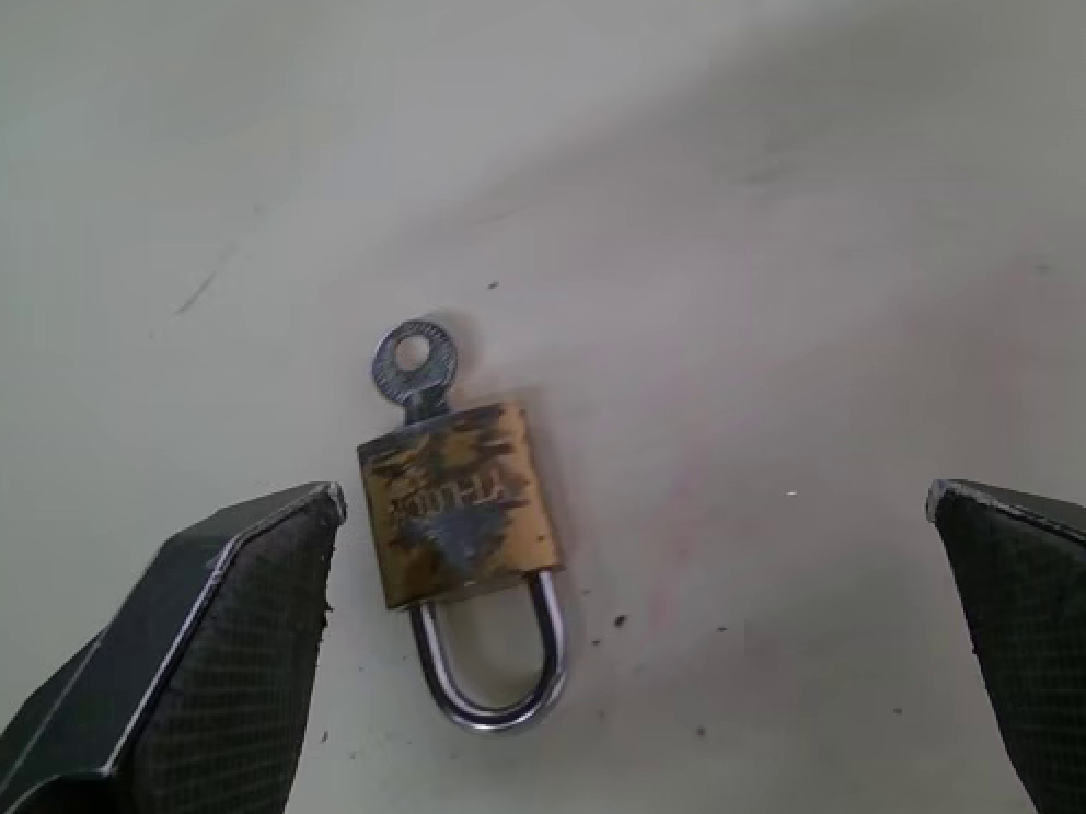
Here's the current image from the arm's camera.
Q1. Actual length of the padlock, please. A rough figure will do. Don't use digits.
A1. six centimetres

